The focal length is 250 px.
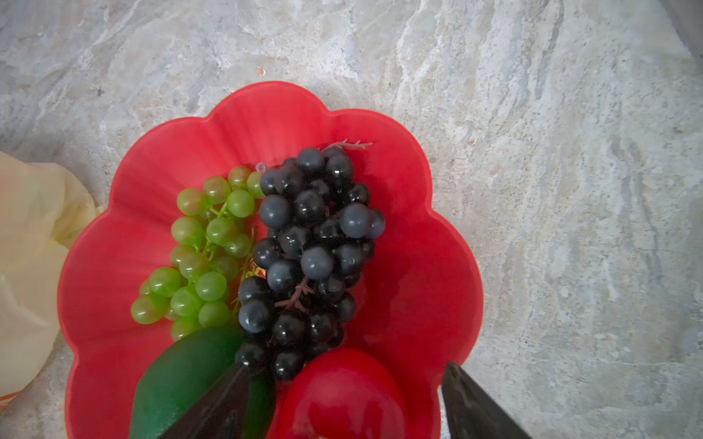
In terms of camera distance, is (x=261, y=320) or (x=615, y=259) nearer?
(x=261, y=320)

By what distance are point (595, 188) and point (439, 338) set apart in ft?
0.528

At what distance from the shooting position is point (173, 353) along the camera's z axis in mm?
130

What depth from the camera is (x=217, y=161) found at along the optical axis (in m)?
0.190

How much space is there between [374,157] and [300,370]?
5.02 inches

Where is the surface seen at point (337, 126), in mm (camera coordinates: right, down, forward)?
(-3, -65, 164)

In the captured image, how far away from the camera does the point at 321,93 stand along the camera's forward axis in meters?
0.223

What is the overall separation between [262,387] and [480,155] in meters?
0.212

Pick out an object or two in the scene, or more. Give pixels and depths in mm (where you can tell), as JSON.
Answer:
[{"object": "red round fruit", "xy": [342, 395]}, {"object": "red plate", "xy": [266, 113], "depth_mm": 179}, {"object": "green oval fruit", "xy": [178, 379], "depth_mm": 119}]

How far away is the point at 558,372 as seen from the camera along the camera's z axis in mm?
160

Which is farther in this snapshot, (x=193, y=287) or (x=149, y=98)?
(x=149, y=98)

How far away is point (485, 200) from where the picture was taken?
186mm

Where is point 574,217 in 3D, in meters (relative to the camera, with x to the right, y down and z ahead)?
(0.167, -0.010, 0.177)

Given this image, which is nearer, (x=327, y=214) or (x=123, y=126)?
(x=327, y=214)

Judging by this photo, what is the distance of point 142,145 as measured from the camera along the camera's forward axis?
17.4cm

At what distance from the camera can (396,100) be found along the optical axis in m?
0.212

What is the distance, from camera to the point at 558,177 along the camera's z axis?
0.184m

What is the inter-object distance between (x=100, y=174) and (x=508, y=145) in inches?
14.39
